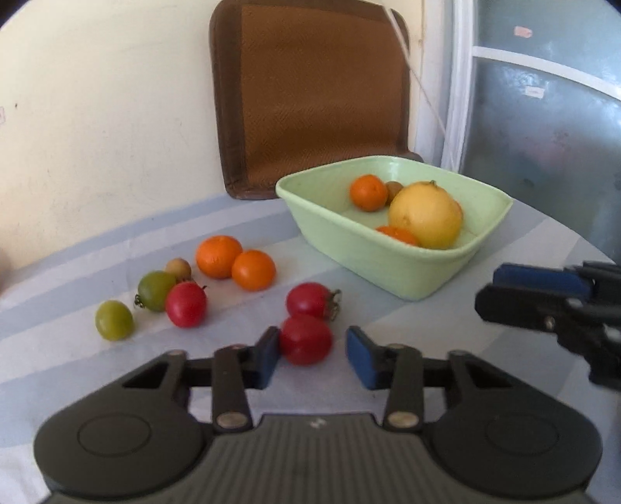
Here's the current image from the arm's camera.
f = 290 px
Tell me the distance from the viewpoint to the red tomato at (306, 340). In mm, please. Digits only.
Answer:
139
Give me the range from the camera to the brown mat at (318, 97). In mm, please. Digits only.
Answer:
396
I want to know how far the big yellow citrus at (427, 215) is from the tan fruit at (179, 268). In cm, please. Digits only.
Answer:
19.5
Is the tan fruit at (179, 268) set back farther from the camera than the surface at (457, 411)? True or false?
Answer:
true
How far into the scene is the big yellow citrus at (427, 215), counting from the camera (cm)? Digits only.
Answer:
20.8
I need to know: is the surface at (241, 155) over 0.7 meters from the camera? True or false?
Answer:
false
